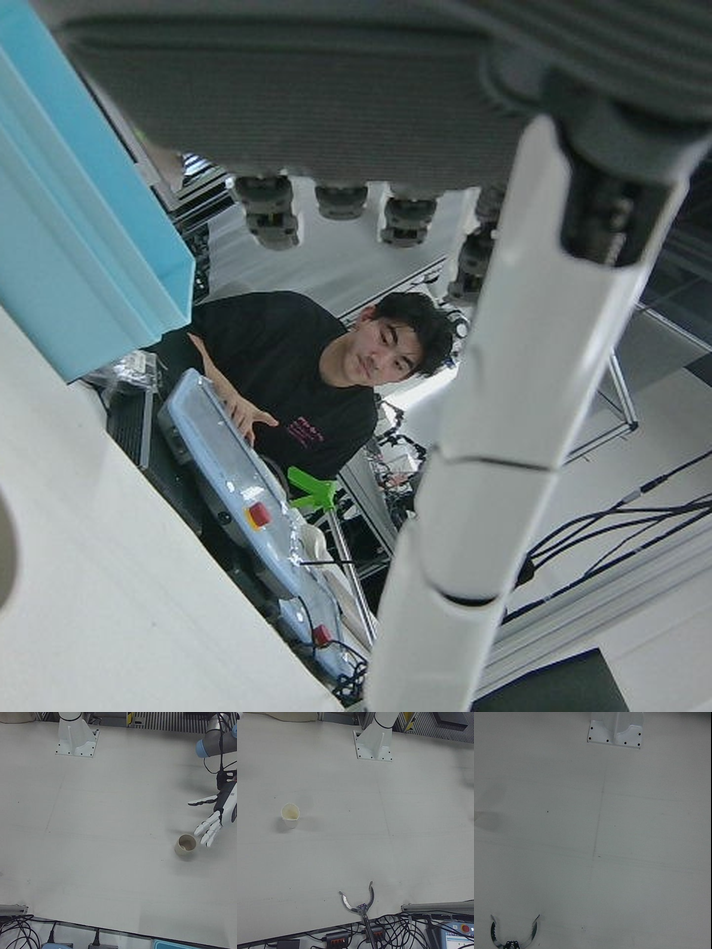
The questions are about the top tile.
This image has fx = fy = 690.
### Depth reading at the person at pixel (307, 387)?
A: 118.9 inches B: 217.5 inches C: 397.8 inches D: 65.0 inches
D

### What distance is the spot at pixel (394, 164) from the camera at?
A: 2.3 inches B: 3.6 inches C: 5.6 inches
B

### How much more remote from the camera is the spot at pixel (188, 539) than the spot at pixel (492, 439)?
A: 44.1 inches B: 12.4 inches C: 23.4 inches D: 83.1 inches
C

### Compute the depth of the spot at pixel (673, 564) in camera coordinates.
A: 32.4 inches B: 46.7 inches
A

### Of the spot at pixel (291, 670) and the spot at pixel (576, 281), which has the smaller depth?
A: the spot at pixel (576, 281) B: the spot at pixel (291, 670)
A

### Please report the distance between the lens and the spot at pixel (493, 159).
A: 5.8 inches B: 15.6 inches C: 3.5 inches D: 9.5 inches
C

### What is the direct line distance between the person at pixel (307, 387) and the spot at pixel (188, 539)?
A: 13.6 inches B: 38.6 inches C: 22.9 inches
B

